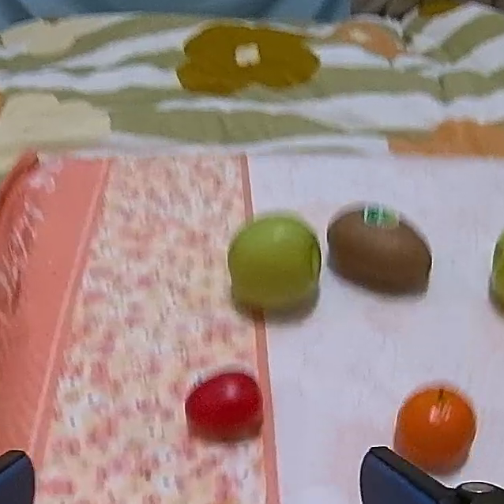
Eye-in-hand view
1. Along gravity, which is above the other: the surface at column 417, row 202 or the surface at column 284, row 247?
The surface at column 284, row 247 is higher.
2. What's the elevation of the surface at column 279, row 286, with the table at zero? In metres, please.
Its height is 0.025 m.
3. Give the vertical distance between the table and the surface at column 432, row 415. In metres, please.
It's 0.027 m up.
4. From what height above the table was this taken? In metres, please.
The camera is at 0.229 m.
